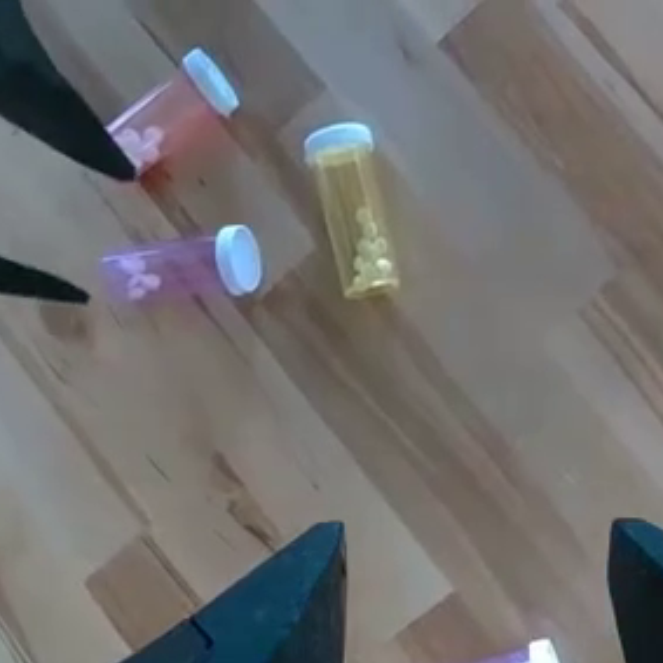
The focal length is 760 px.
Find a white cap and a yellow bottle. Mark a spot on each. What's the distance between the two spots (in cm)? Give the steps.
White cap: pixel (207, 78), depth ≈ 31.7 cm
Yellow bottle: pixel (338, 148), depth ≈ 30.0 cm
Offset in the image plane ≈ 6.8 cm
Depth offset = 31.7 - 30.0 = 1.7 cm
Straight-line distance = √(offset in the image plane² + depth offset²) = √(6.8² + 1.7²) = 7.0 cm
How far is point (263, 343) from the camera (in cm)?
31.8
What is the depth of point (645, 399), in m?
0.292
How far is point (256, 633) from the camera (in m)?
0.071
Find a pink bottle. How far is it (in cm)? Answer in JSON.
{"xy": [176, 115], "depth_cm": 32.3}
